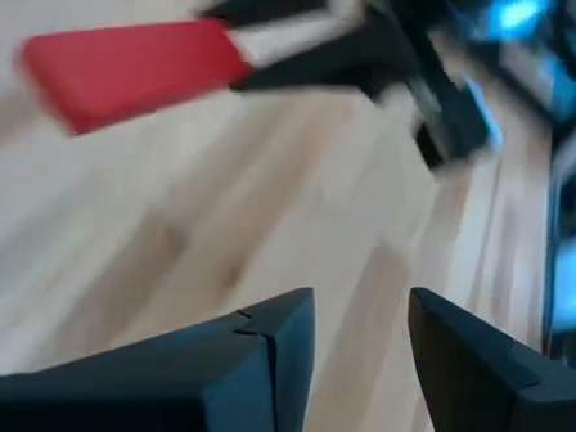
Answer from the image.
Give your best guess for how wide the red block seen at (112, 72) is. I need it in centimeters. 3.1 cm
